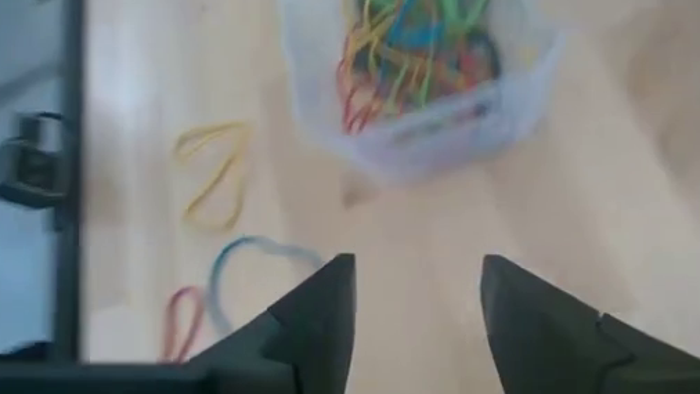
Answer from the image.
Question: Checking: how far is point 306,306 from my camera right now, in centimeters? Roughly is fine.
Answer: 8

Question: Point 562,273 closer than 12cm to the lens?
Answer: no

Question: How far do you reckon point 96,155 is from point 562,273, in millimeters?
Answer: 397

